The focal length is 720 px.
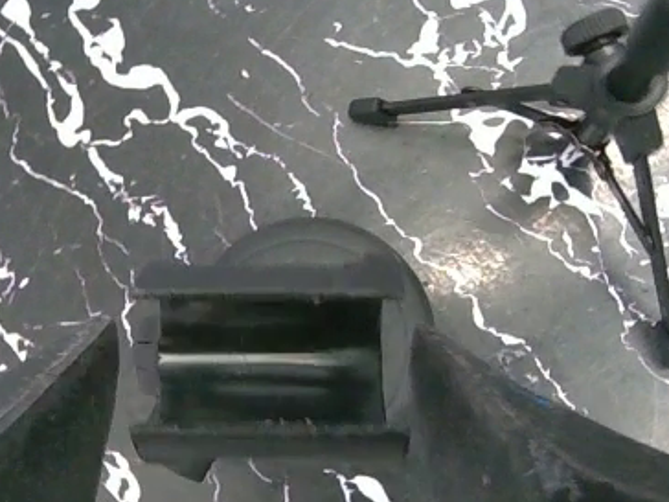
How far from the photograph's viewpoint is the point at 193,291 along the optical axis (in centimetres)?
13.7

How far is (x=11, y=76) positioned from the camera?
0.378 m

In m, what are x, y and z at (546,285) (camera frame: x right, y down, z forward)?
(0.093, 0.015, 0.326)

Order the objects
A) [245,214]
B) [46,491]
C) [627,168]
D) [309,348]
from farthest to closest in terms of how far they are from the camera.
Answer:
[245,214], [627,168], [309,348], [46,491]

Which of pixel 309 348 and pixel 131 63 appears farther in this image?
pixel 131 63

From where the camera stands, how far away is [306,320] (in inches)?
5.79

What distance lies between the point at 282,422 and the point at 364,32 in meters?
0.252

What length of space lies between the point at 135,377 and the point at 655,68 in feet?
0.870

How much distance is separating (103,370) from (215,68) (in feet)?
0.821

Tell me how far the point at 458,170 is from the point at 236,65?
12.1cm

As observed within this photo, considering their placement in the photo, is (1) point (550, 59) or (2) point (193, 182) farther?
(2) point (193, 182)

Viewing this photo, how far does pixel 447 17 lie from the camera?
1.123 feet

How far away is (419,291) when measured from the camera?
0.332 metres

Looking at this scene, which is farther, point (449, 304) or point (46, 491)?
point (449, 304)

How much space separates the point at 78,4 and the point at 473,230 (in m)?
0.238

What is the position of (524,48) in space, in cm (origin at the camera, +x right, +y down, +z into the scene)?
(8.6, -9.2, 33.6)

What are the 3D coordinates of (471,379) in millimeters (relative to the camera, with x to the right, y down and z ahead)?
(21, 20, 113)

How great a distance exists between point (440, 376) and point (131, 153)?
275 mm

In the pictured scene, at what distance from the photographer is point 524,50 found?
1.101ft

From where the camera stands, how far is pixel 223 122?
14.03 inches

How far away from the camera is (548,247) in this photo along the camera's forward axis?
0.327 metres

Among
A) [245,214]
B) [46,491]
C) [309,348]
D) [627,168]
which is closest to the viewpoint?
[46,491]

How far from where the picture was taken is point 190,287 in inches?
5.40
